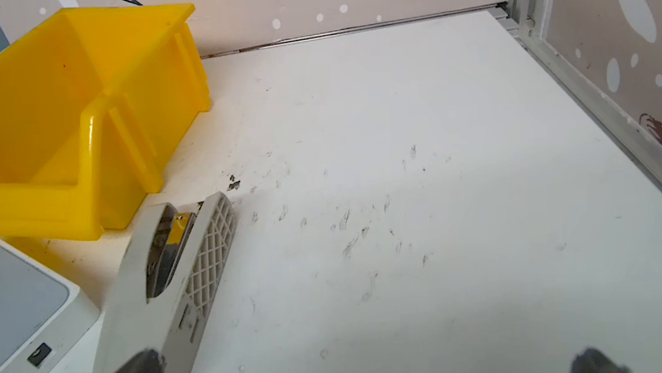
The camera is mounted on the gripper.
Prompt: Is the gripper's aim off the spot @ 175,281 by no more than 5cm?
Response: No

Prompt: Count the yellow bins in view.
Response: one

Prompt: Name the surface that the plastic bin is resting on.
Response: the white tabletop

Prompt: Where does the yellow bin @ 54,127 sit laterally compared with the fingertips? A rough figure will do.
Response: Left by 25cm

Prompt: Looking down the gripper's axis, how far ahead of the tips is the spot @ 175,281? A rough figure will do.
Response: 9cm

Prompt: How far does the TCP still need to travel forward to reach the level of the yellow bin @ 54,127? A rough figure will do.
Response: 24cm

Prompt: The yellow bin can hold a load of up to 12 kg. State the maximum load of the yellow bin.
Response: 12 kg

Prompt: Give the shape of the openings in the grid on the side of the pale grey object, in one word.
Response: square

